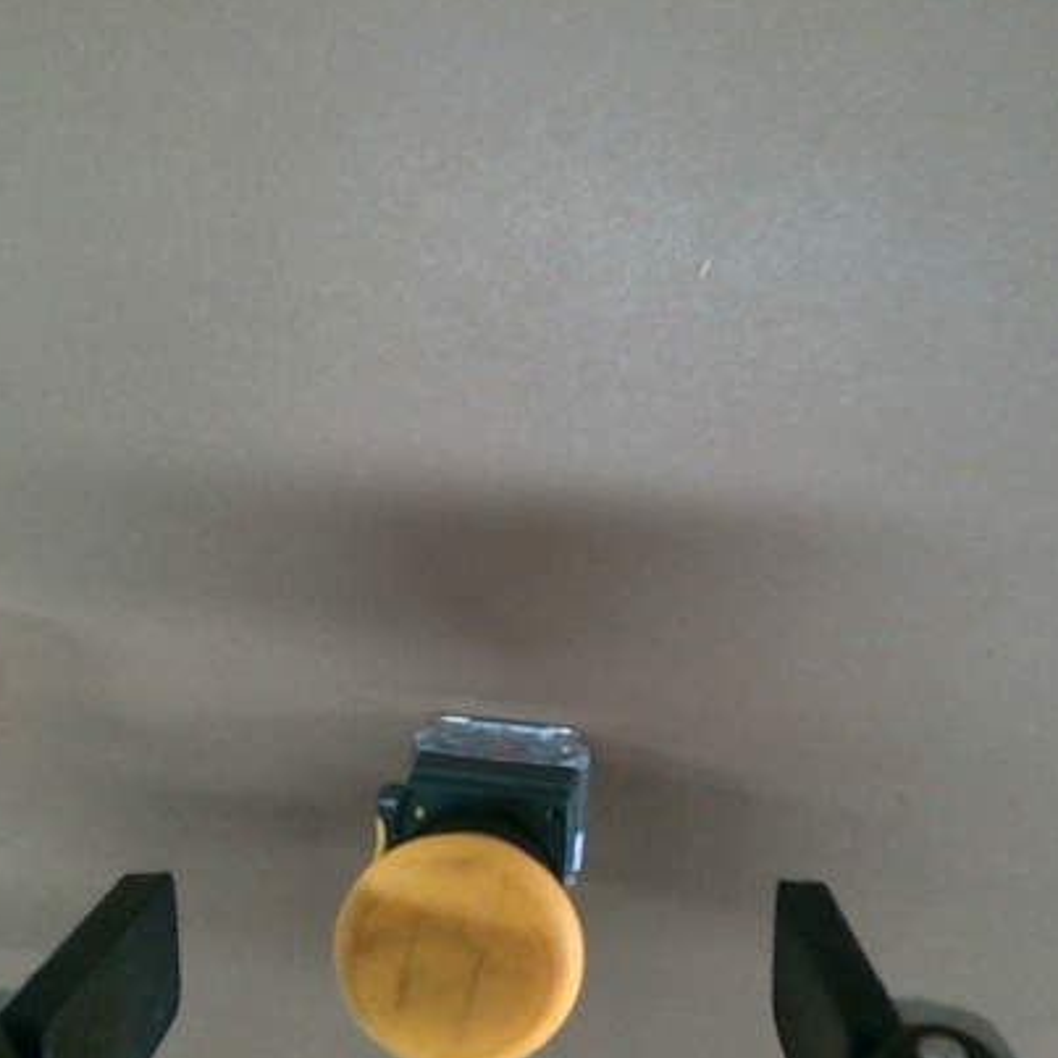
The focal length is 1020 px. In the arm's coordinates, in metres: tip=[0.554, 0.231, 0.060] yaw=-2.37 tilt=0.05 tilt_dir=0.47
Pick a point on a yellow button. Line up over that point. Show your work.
Yellow button: at (460, 949)
Going straight down, the gripper lands at: (485, 906)
Offset right in the picture: about -0.003 m
Offset up in the picture: about -0.003 m
Picture right, in the arm's axes = (cos(yaw), sin(yaw)) = (cos(-2.37), sin(-2.37)) = (-0.717, -0.697)
Picture up, in the arm's axes = (-sin(yaw), cos(yaw)) = (0.697, -0.717)
Move = offset right * picture right + offset up * picture up = -0.003 * (-0.717, -0.697) + (-0.003) * (0.697, -0.717) = (0.000, 0.004) m
Goal = tip + move = (0.554, 0.231) + (0.000, 0.004) = (0.554, 0.235) m
Distance to move = sqrt(0.000^2 + 0.004^2) = 0.004 m
Lined up already (within 0.02 m)? 0.004 < 0.02, so yes
